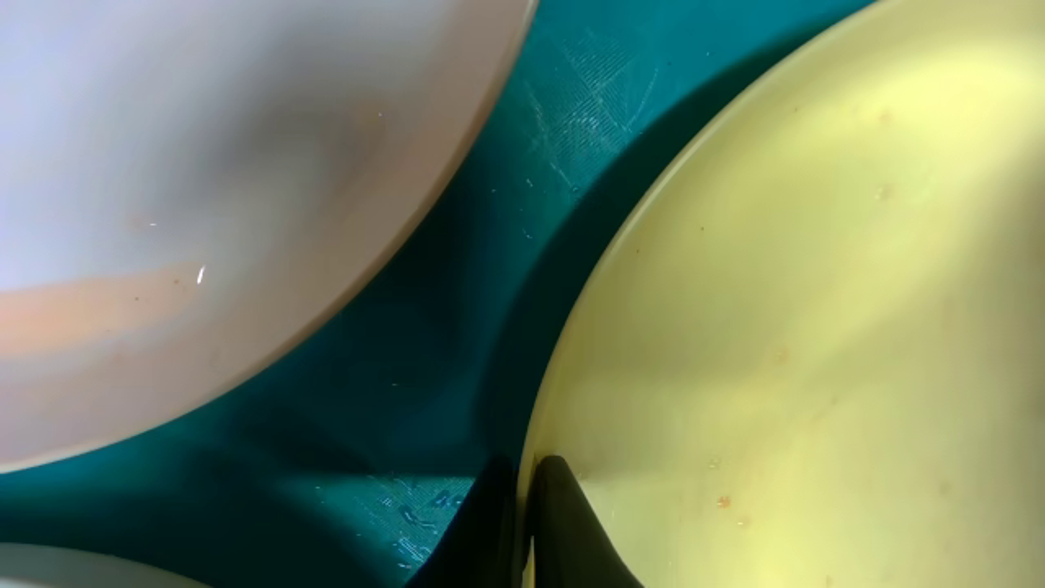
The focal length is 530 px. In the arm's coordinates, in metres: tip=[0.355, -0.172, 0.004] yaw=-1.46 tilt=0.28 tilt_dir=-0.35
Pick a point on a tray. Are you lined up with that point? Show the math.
Tray: pixel (735, 327)
Going straight down, the gripper lands at: (514, 458)
Gap right in the picture ~ 0.041 m
Gap up in the picture ~ 0.027 m
Picture right, in the arm's axes = (cos(yaw), sin(yaw)) = (cos(-1.46), sin(-1.46)) = (0.111, -0.994)
Picture up, in the arm's axes = (-sin(yaw), cos(yaw)) = (0.994, 0.111)
Move = gap right * picture right + gap up * picture up = 0.041 * (0.111, -0.994) + 0.027 * (0.994, 0.111) = (0.031, -0.038) m
New position = tip + move = (0.355, -0.172) + (0.031, -0.038) = (0.386, -0.210) m
Distance to move = sqrt(0.031**2 + (-0.038)**2) = 0.049 m
Lined up (within 0.02 m)? 0.049 >= 0.02, so no
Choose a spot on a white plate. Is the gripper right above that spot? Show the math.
White plate: pixel (214, 180)
Going straight down, the gripper lands at: (514, 458)
Gap right in the picture ~ -0.048 m
Gap up in the picture ~ 0.053 m
Picture right, in the arm's axes = (cos(yaw), sin(yaw)) = (cos(-1.46), sin(-1.46)) = (0.111, -0.994)
Picture up, in the arm's axes = (-sin(yaw), cos(yaw)) = (0.994, 0.111)
Move = gap right * picture right + gap up * picture up = -0.048 * (0.111, -0.994) + 0.053 * (0.994, 0.111) = (0.047, 0.054) m
New position = tip + move = (0.355, -0.172) + (0.047, 0.054) = (0.402, -0.118) m
Distance to move = sqrt(0.047**2 + 0.054**2) = 0.072 m
Lined up (within 0.02 m)? 0.072 >= 0.02, so no
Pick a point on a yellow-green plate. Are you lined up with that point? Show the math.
Yellow-green plate: pixel (784, 294)
Going straight down, the gripper lands at: (514, 458)
Gap right in the picture ~ 0.051 m
Gap up in the picture ~ 0.033 m
Picture right, in the arm's axes = (cos(yaw), sin(yaw)) = (cos(-1.46), sin(-1.46)) = (0.111, -0.994)
Picture up, in the arm's axes = (-sin(yaw), cos(yaw)) = (0.994, 0.111)
Move = gap right * picture right + gap up * picture up = 0.051 * (0.111, -0.994) + 0.033 * (0.994, 0.111) = (0.038, -0.047) m
New position = tip + move = (0.355, -0.172) + (0.038, -0.047) = (0.393, -0.219) m
Distance to move = sqrt(0.038**2 + (-0.047)**2) = 0.060 m
Lined up (within 0.02 m)? 0.060 >= 0.02, so no
